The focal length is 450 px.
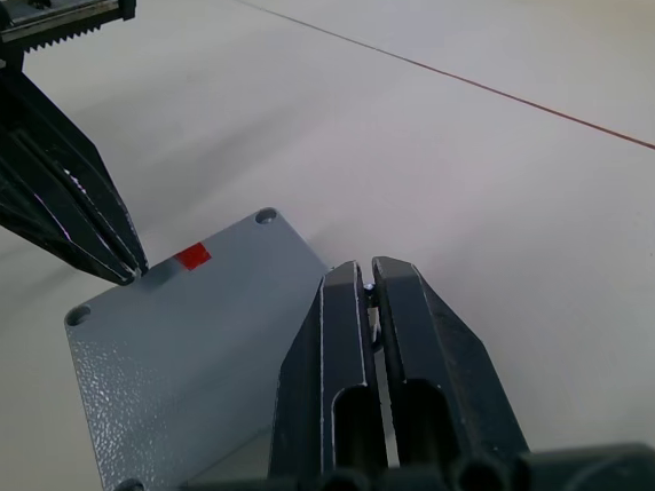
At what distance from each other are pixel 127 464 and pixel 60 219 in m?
0.066

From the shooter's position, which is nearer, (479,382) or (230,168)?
(479,382)

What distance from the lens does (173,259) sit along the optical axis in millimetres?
142

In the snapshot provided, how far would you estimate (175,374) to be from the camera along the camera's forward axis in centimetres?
11.3

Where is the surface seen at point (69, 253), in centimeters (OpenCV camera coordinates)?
(-7.2, 0.2, 12.5)

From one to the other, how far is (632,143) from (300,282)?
0.212m

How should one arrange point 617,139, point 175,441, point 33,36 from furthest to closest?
point 617,139, point 33,36, point 175,441

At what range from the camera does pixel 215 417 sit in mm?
102

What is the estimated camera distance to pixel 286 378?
0.224 feet

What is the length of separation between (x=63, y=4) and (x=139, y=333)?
0.343 ft

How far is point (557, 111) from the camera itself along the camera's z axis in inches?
10.48

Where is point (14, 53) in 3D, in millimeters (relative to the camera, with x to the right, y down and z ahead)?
(-94, -58, 136)

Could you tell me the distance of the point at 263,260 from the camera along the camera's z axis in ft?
0.437

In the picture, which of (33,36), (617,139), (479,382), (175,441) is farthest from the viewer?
(617,139)

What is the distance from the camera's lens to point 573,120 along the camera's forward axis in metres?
0.257

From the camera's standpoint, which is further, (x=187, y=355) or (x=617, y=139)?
(x=617, y=139)

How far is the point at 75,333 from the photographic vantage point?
0.429ft

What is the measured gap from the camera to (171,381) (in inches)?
4.41

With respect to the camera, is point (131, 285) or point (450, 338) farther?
point (131, 285)

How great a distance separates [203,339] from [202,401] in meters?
0.019

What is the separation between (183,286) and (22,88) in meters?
0.075

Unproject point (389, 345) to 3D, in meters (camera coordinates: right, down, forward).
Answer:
(0.010, 0.016, 0.072)

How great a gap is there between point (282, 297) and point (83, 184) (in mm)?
65
